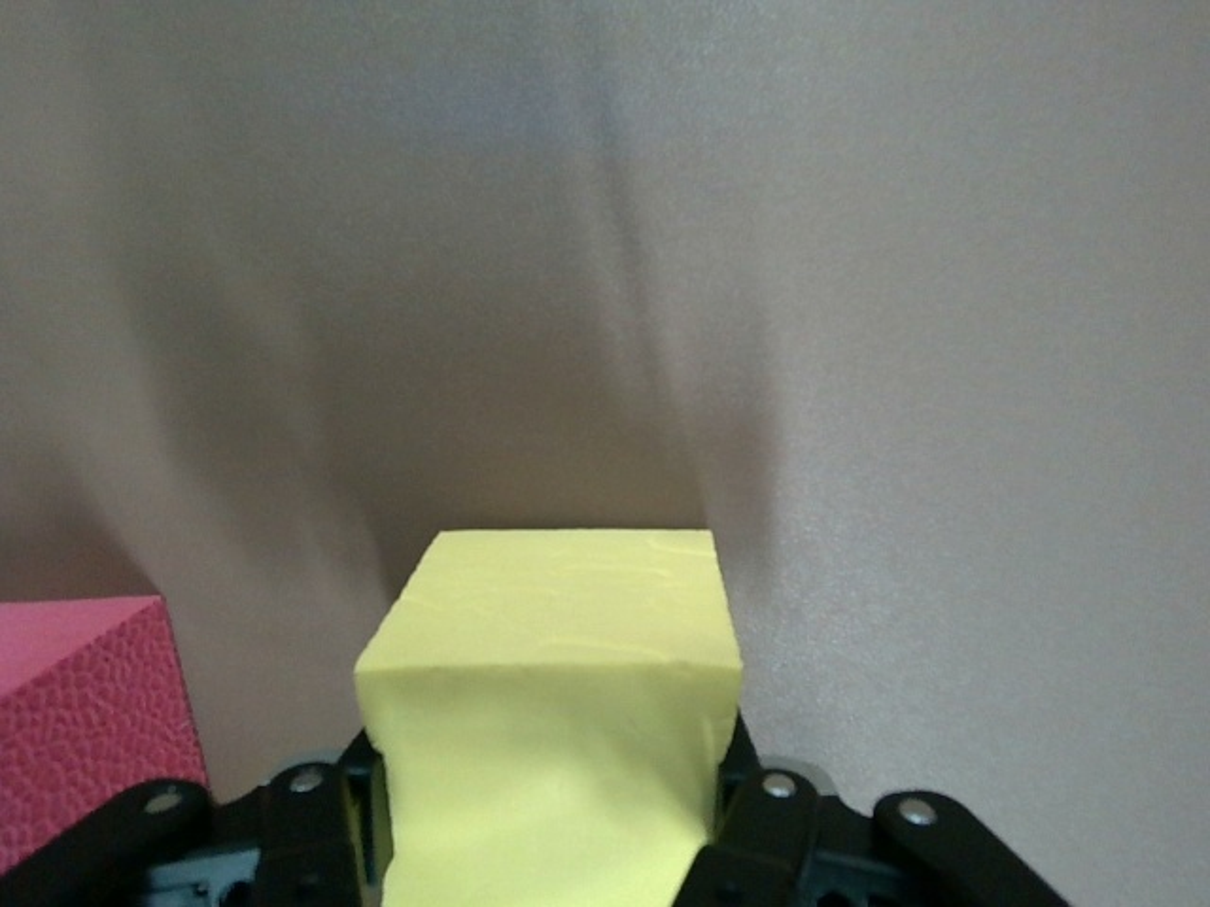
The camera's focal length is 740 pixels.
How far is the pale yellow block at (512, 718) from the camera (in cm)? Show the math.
Physical size: about 5.9 cm
Edge pixels: (365, 718), (734, 718)
Size in pixels = 734 - 365 = 369 px
Distance = focal length * physical size / size in pixels = 740 * 5.9 / 369 = 11.8 cm
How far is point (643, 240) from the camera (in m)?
0.161
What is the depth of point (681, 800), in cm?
11.9
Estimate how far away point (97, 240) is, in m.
0.167
